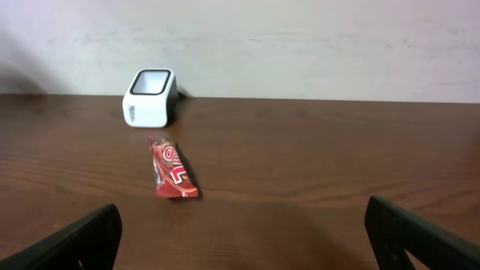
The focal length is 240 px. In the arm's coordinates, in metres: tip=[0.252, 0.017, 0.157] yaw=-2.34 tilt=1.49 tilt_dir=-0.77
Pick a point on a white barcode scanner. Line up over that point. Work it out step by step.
White barcode scanner: pixel (151, 97)
Where the gripper would land: below the picture
Error right in the picture: about -0.167 m
Error up in the picture: about 0.368 m
Picture right, in the arm's axes = (cos(yaw), sin(yaw)) = (cos(-2.34), sin(-2.34)) = (-0.696, -0.718)
Picture up, in the arm's axes = (-sin(yaw), cos(yaw)) = (0.718, -0.696)
Move = error right * picture right + error up * picture up = -0.167 * (-0.696, -0.718) + 0.368 * (0.718, -0.696) = (0.380, -0.136) m
Goal = tip + move = (0.252, 0.017) + (0.380, -0.136) = (0.632, -0.119) m
Distance to move = sqrt(0.380^2 + (-0.136)^2) = 0.404 m
Lined up before moving (within 0.02 m)? 0.404 >= 0.02, so no
